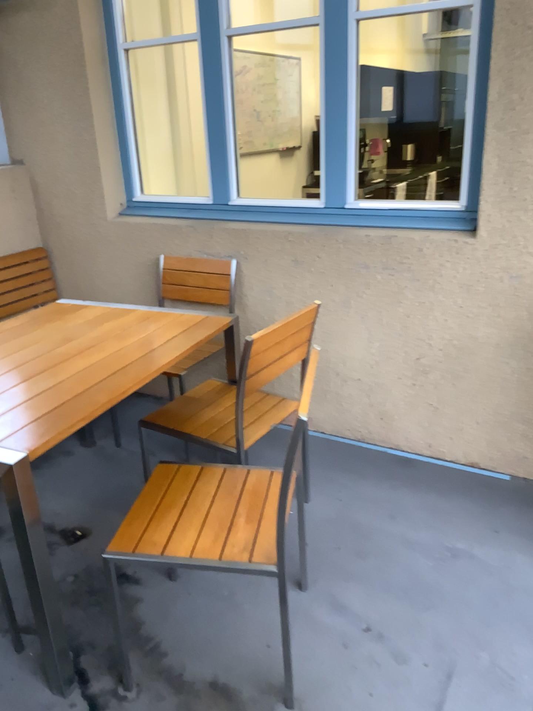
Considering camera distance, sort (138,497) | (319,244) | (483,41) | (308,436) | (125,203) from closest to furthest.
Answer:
(138,497) → (483,41) → (319,244) → (308,436) → (125,203)

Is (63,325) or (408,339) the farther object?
(408,339)

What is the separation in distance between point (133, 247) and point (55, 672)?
6.89ft

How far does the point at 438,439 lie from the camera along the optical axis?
2639mm

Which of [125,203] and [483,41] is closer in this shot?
[483,41]

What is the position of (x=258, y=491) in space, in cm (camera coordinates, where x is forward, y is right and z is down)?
(171, -2, 41)

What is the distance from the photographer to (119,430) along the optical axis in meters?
3.07

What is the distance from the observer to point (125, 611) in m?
1.90

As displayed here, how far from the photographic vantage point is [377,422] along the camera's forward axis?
2770mm

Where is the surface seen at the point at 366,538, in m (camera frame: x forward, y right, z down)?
(2.18, 0.37, 0.70)

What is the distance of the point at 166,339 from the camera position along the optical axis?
212cm

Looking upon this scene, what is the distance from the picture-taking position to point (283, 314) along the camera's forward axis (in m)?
2.84

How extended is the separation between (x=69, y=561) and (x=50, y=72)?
2.41 metres

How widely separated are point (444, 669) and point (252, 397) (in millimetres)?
1021

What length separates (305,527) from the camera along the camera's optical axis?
2264 millimetres

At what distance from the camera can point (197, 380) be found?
3.20m

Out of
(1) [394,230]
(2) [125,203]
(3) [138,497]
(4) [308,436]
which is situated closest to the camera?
(3) [138,497]

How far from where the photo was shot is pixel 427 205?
2547mm

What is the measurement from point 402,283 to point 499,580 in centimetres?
118

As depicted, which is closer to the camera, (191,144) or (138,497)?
(138,497)

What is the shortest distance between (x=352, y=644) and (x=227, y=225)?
1.88 metres

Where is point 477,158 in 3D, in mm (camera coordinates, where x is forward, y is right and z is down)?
(2189, 780, -696)

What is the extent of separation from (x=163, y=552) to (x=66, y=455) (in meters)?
1.53
